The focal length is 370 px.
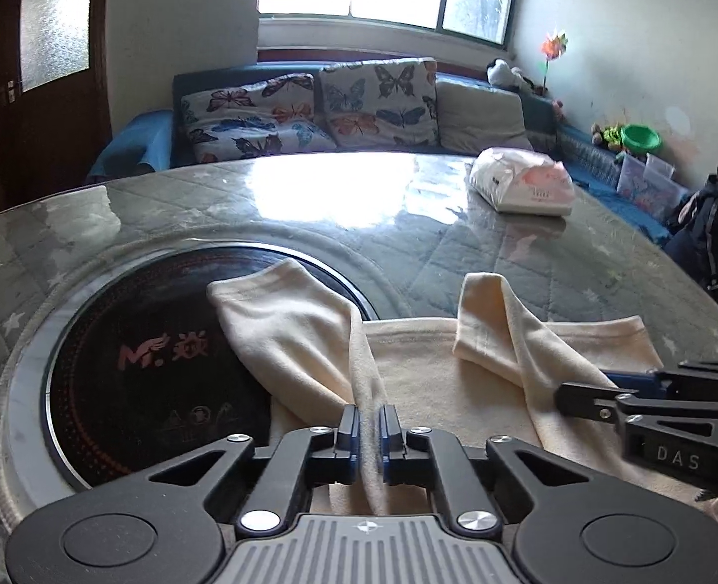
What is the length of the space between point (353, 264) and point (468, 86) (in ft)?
6.353

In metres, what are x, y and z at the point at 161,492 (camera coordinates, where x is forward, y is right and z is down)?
(0.061, -0.041, 0.040)

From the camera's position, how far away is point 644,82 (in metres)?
1.488

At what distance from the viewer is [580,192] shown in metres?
0.540

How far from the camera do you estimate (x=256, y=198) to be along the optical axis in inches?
15.14

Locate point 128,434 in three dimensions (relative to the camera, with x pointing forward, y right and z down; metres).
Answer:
(0.164, -0.128, 0.075)

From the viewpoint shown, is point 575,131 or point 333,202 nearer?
point 333,202

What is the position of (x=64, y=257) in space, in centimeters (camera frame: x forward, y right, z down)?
(28.1, -28.9, -4.1)

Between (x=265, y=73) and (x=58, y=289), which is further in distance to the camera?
(x=265, y=73)

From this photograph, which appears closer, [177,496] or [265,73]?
[177,496]

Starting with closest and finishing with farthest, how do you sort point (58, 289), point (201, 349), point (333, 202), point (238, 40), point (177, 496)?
1. point (177, 496)
2. point (201, 349)
3. point (58, 289)
4. point (333, 202)
5. point (238, 40)

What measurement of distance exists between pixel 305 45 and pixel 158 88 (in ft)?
3.405

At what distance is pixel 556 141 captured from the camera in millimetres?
2094

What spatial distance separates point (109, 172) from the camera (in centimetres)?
89.8

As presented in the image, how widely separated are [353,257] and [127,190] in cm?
32.4

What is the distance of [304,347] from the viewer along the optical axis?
0.681 ft

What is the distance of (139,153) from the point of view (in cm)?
94.7

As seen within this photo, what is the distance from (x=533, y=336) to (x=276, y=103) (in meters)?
1.631

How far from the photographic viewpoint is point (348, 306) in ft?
0.796

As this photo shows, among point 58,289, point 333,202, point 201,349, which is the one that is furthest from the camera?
point 333,202

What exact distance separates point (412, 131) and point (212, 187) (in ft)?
5.104

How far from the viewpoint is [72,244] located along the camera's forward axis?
298mm

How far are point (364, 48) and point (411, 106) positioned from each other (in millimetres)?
883
